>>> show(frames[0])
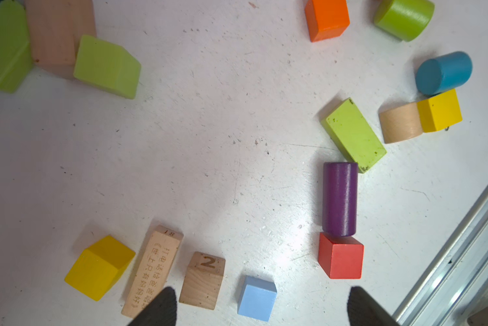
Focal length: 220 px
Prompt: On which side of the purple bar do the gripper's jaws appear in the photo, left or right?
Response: Left

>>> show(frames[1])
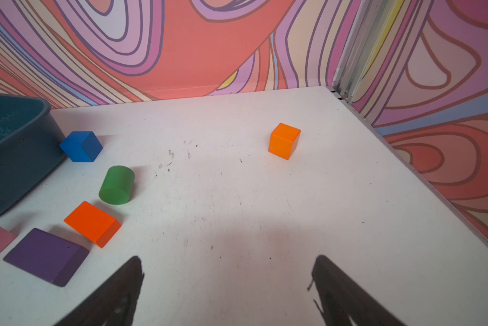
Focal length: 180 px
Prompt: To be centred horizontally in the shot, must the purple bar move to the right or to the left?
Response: Right

